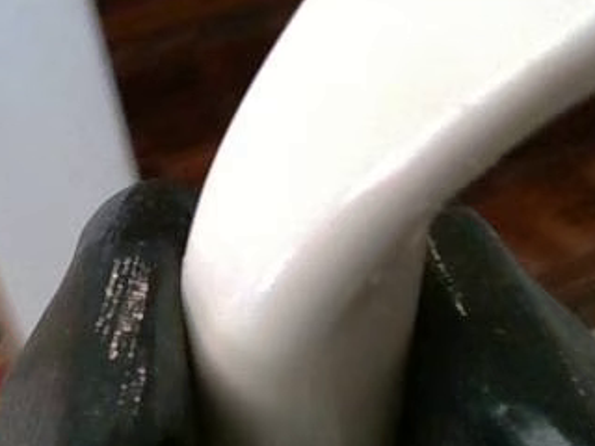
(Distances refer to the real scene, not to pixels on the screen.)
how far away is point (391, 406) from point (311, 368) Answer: 1.1 cm
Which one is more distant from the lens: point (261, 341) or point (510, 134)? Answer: point (510, 134)
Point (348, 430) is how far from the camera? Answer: 6.6 cm
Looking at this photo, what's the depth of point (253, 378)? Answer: 6.1 cm
